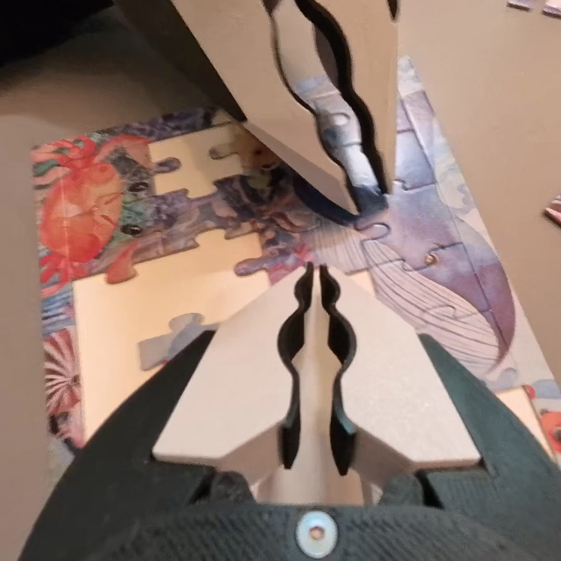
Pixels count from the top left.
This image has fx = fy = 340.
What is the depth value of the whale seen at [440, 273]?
about 6.1 inches
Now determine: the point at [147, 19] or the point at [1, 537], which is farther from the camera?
the point at [1, 537]
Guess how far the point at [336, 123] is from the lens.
about 7.4 inches
